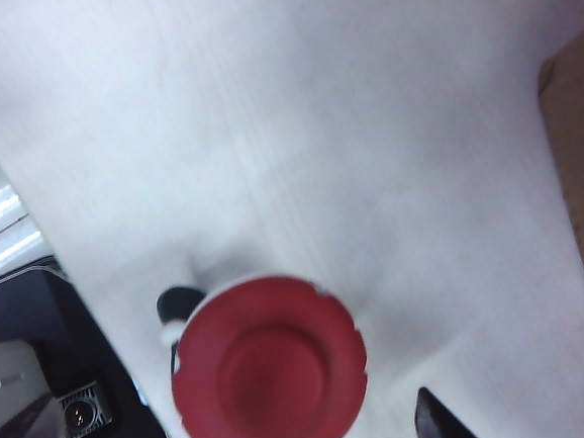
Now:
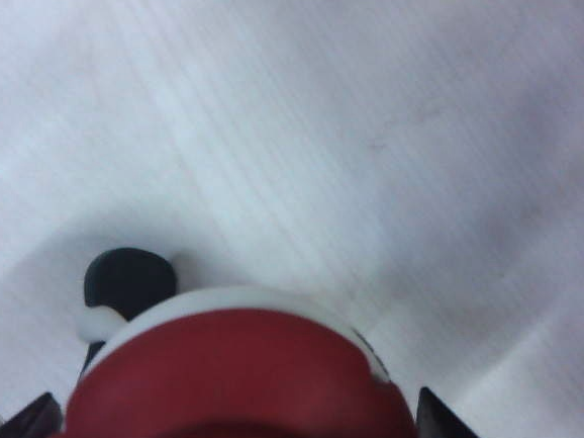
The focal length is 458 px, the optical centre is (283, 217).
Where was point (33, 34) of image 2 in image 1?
[174, 110]
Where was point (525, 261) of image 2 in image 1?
[460, 291]
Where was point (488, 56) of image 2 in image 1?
[446, 159]
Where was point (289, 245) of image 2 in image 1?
[310, 258]
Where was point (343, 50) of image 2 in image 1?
[358, 144]
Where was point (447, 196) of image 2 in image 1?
[413, 242]
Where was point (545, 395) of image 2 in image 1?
[466, 383]
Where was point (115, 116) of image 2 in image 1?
[215, 164]
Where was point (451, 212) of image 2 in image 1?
[414, 252]
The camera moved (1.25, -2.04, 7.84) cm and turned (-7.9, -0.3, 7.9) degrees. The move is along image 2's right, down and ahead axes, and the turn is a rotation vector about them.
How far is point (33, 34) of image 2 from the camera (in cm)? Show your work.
Same point in image 1: (174, 110)
Lens distortion: small
Corrected for the turn = (174, 110) rotated by (7.9, 0.3, -7.9) degrees = (153, 58)
Parallax in x = 153 - 33 = 120 px
Pixels from centre = 153 - 283 = -130 px
Depth = (focal length * move right - pixels from centre * move ahead) / parallax = (458 * 1.25 - (-130) * 7.84) / 120 = (572.5 - (-1019.2)) / 120 = 1591.7 / 120 = 13.3 cm
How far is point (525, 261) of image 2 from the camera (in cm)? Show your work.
Same point in image 1: (460, 291)
Lens distortion: small
Corrected for the turn = (460, 291) rotated by (7.9, 0.3, -7.9) degrees = (465, 203)
Parallax in x = 465 - 525 = -60 px
Pixels from centre = 465 - 283 = 182 px
Depth = (focal length * move right - pixels from centre * move ahead) / parallax = (458 * 1.25 - 182 * 7.84) / (-60) = (572.5 - 1426.88) / (-60) = -854.38 / (-60) = 14.2 cm
